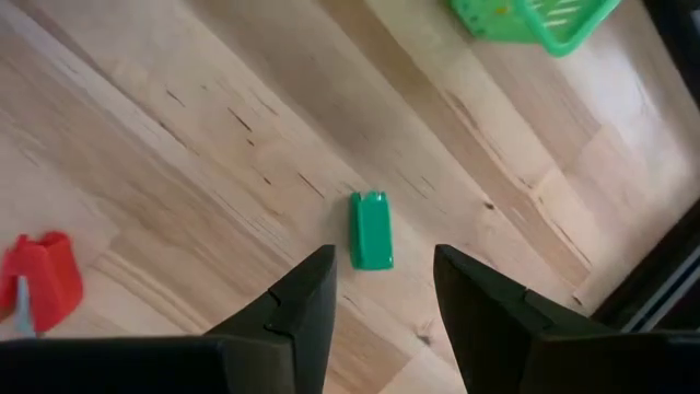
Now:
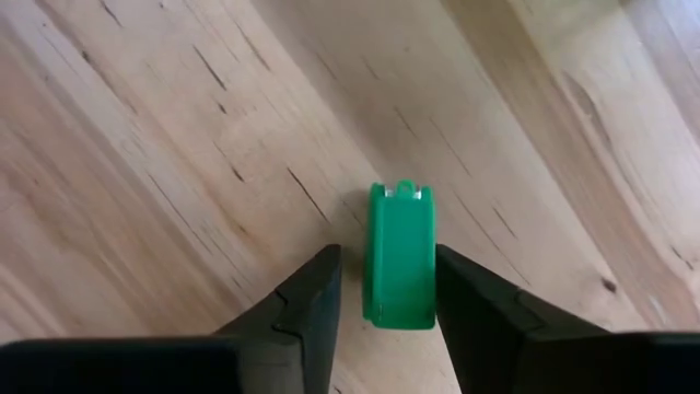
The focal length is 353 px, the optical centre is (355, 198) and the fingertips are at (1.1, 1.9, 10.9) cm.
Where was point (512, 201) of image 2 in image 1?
[430, 170]
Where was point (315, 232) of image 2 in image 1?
[321, 210]
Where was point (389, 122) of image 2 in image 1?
[353, 136]
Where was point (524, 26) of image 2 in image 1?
[418, 67]
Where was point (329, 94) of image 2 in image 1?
[316, 128]
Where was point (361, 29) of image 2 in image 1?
[327, 84]
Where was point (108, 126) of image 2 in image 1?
[183, 166]
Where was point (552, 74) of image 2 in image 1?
[439, 92]
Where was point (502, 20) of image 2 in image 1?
[406, 66]
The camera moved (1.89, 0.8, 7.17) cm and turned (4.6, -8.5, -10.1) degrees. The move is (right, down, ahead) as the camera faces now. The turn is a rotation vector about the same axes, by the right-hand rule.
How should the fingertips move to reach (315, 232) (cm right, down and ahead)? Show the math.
Match in image 1: (321, 210)
Lens distortion: small
Corrected for the turn = (321, 210) rotated by (-4.6, 8.5, 10.1) degrees = (369, 237)
Shift in x = 369 − 315 = 54 px
Pixels from centre = 369 − 355 = 14 px
Depth = (focal length × move right − pixels from centre × move ahead) ÷ shift = (353 × 1.89 − 14 × 7.17) ÷ 54 = (667.17 − 100.38) ÷ 54 = 566.79 ÷ 54 = 10.5 cm
Right of the camera = (x − centre x) × depth ÷ focal length = (315 − 355) × 10.5 ÷ 353 = -1.2 cm
Down from the camera = (y − centre y) × depth ÷ focal length = (232 − 198) × 10.5 ÷ 353 = 1.0 cm
From the fingertips = (right, down, depth) − fingertips = (-1.2, 1.0, 10.5) − (1.1, 1.9, 10.9) = (-2.3, -0.9, -0.4) cm
Is that point where the fingertips would close? maybe
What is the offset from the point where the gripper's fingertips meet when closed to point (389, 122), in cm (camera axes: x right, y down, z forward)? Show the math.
Match in image 1: (353, 136)
Lens distortion: small
Corrected for the turn = (353, 136) rotated by (-4.6, 8.5, 10.1) degrees = (414, 169)
Shift in y = 169 − 122 = 47 px
Pixels from centre = 169 − 198 = -29 px
Depth = (focal length × move down − pixels from centre × move ahead) ÷ shift = (353 × 0.8 − (-29) × 7.17) ÷ 47 = (282.4 − (-207.93)) ÷ 47 = 490.33 ÷ 47 = 10.4 cm
Right of the camera = (x − centre x) × depth ÷ focal length = (389 − 355) × 10.4 ÷ 353 = 1.0 cm
Down from the camera = (y − centre y) × depth ÷ focal length = (122 − 198) × 10.4 ÷ 353 = -2.2 cm
From the fingertips = (right, down, depth) − fingertips = (1.0, -2.2, 10.4) − (1.1, 1.9, 10.9) = (-0.1, -4.1, -0.5) cm
Is that point where the fingertips would close? no
